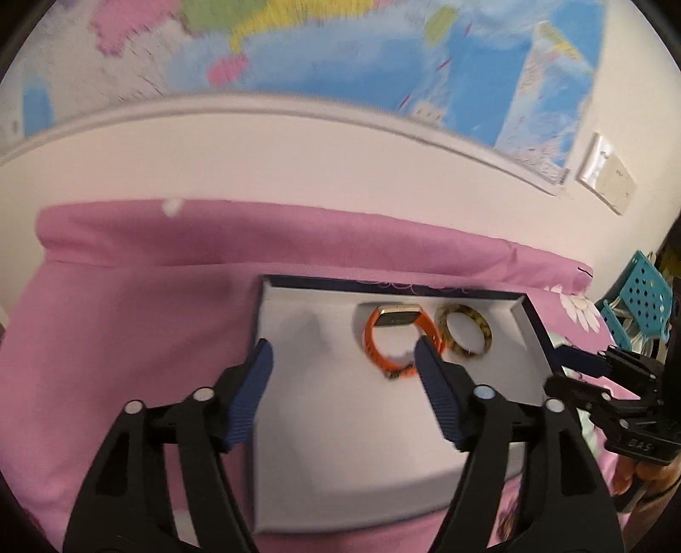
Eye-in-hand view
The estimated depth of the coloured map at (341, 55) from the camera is 162 mm.
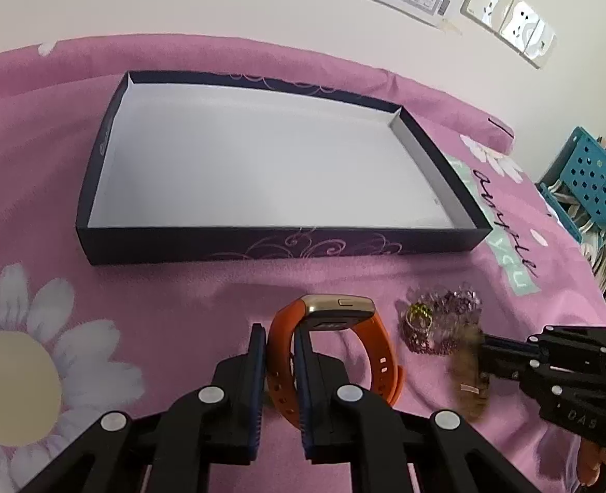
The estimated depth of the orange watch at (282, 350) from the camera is 113 mm.
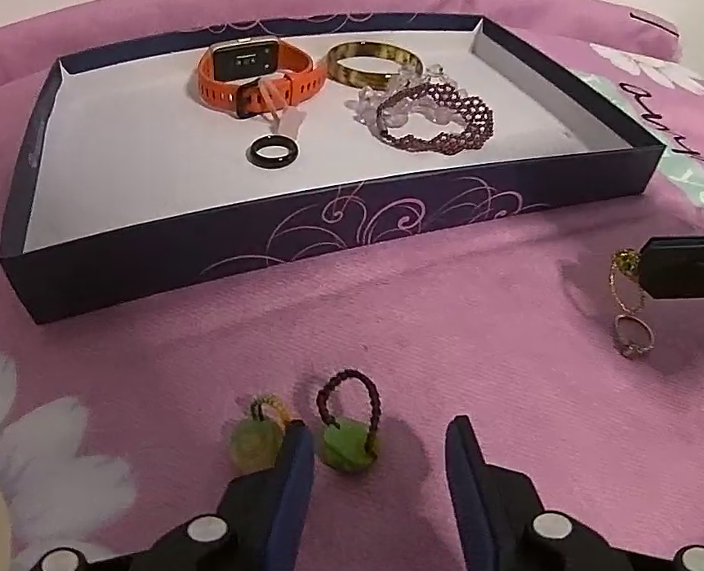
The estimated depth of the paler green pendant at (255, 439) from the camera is 124 mm.
